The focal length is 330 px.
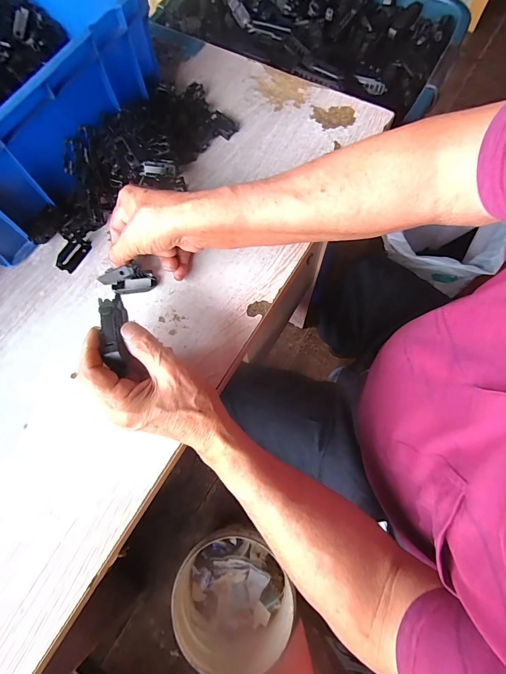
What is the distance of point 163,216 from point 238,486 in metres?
0.25

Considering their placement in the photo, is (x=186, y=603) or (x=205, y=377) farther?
(x=186, y=603)

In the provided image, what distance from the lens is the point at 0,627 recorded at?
0.916 feet

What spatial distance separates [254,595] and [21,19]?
118.8 cm

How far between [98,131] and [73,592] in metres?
0.48

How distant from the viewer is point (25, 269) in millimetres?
397

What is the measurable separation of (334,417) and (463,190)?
33.1 cm

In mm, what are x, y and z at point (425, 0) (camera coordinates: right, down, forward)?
(312, -610, 602)

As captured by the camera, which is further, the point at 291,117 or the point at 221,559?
the point at 221,559

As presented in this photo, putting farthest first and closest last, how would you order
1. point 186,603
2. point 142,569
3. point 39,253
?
point 142,569, point 186,603, point 39,253

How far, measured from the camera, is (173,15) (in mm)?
628

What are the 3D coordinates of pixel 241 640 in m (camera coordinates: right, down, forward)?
(-0.026, 0.709, 0.775)

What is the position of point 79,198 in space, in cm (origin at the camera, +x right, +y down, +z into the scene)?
(-21.5, -17.2, 41.3)

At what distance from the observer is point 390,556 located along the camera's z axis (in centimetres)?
30.2

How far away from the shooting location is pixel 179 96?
17.87 inches

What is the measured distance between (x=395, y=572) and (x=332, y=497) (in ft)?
0.25

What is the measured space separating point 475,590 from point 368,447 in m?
0.19

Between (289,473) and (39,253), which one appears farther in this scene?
(39,253)

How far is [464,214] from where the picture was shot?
0.26 meters

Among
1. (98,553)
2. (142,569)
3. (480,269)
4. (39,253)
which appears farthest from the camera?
(142,569)

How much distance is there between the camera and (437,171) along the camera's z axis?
24.9 centimetres

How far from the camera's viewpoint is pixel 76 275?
0.39 m

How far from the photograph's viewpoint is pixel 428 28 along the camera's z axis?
593 mm
